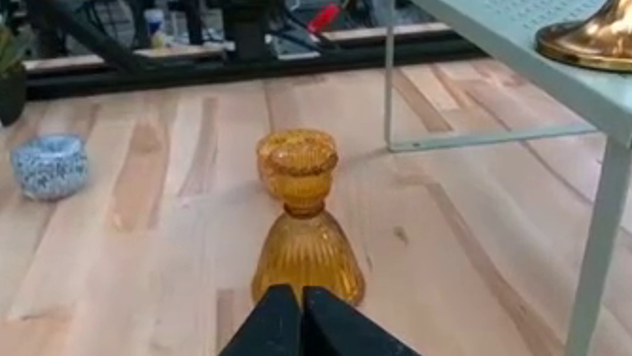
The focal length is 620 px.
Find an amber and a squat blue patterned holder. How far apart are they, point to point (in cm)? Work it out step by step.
Amber: pixel (305, 258), depth ≈ 36.9 cm
Squat blue patterned holder: pixel (50, 160), depth ≈ 51.1 cm
Gap in the image plane ≈ 21.2 cm
Depth gap = 51.1 - 36.9 = 14.2 cm
Distance = √(gap in the image plane² + depth gap²) = √(21.2² + 14.2²) = 25.5 cm
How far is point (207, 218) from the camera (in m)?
0.47
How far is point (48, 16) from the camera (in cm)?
69.9
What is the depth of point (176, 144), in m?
0.60
